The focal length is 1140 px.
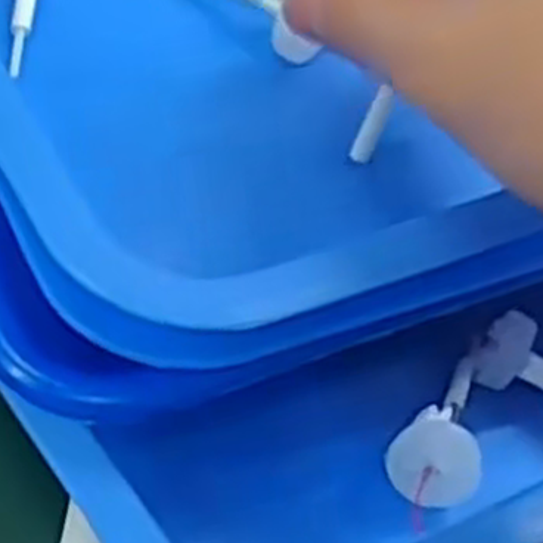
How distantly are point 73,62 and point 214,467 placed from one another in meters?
0.11

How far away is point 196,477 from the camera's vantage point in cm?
27.0

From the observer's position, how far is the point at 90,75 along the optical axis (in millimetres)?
293

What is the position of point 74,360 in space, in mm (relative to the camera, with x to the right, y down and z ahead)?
(-44, 20, 249)

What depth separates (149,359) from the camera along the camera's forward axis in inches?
9.63

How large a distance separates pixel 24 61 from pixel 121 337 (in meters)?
0.09

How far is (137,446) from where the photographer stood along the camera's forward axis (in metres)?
0.28

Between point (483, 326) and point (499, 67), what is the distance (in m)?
0.11

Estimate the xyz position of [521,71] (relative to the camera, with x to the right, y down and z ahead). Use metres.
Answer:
(0.044, -0.035, 0.213)

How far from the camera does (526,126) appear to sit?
0.21 meters

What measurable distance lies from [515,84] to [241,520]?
0.11 meters

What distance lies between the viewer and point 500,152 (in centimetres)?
22.0

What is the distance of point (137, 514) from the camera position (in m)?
0.23

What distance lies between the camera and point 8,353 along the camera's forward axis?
24.7 cm

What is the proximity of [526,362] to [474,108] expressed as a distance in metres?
0.10

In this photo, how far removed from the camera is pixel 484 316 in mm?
313

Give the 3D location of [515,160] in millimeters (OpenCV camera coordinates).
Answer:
(44, -20, 218)
